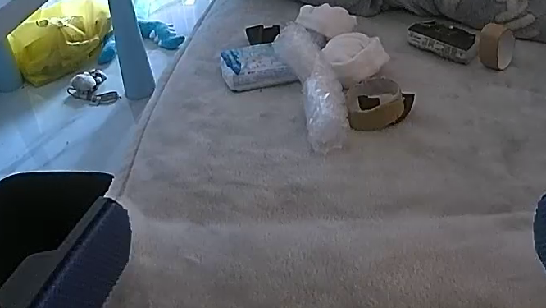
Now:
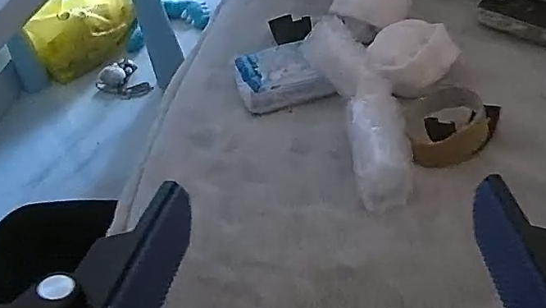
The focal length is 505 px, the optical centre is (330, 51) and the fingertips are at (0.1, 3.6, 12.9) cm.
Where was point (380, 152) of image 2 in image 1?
[326, 110]
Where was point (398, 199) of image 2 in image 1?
[337, 145]
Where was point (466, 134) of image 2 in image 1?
[387, 107]
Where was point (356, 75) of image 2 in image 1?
[312, 63]
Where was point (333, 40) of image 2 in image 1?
[297, 38]
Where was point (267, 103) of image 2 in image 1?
[245, 83]
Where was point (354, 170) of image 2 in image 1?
[307, 127]
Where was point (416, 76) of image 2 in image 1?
[355, 71]
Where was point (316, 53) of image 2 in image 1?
[283, 48]
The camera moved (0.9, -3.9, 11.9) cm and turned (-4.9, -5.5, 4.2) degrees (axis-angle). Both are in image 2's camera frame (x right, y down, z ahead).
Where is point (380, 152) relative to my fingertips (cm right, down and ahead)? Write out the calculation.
Same point in image 1: (326, 110)
Lens distortion: small
Without the rotation = (326, 110) rotated by (4.9, 5.5, -4.2) degrees = (377, 65)
Parallax in y = 65 - 152 = -87 px
Pixels from centre = 65 - 51 = 14 px
Depth = (focal length * move down - pixels from centre * move ahead) / parallax = (505 * (-3.9) - 14 * 11.9) / (-87) = (-1969.5 - 166.6) / (-87) = -2136.1 / (-87) = 24.6 cm
Right of the camera = (x - centre x) * depth / focal length = (380 - 330) * 24.6 / 505 = 2.4 cm
Down from the camera = (y - centre y) * depth / focal length = (152 - 51) * 24.6 / 505 = 4.9 cm
Offset = (right, down, depth) - fingertips = (2.4, 4.9, 24.6) - (0.1, 3.6, 12.9) = (2.3, 1.3, 11.7) cm
Is that point where the fingertips would close? no
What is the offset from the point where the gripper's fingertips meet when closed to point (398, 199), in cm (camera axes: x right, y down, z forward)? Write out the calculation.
Same point in image 1: (337, 145)
Lens distortion: small
Without the rotation = (337, 145) rotated by (4.9, 5.5, -4.2) degrees = (391, 99)
Parallax in y = 99 - 199 = -100 px
Pixels from centre = 99 - 51 = 48 px
Depth = (focal length * move down - pixels from centre * move ahead) / parallax = (505 * (-3.9) - 48 * 11.9) / (-100) = (-1969.5 - 571.2) / (-100) = -2540.7 / (-100) = 25.4 cm
Right of the camera: about 3.6 cm
Down from the camera: about 7.7 cm
Offset = (right, down, depth) - fingertips = (3.6, 7.7, 25.4) - (0.1, 3.6, 12.9) = (3.5, 4.1, 12.5) cm
Is that point where the fingertips would close? no
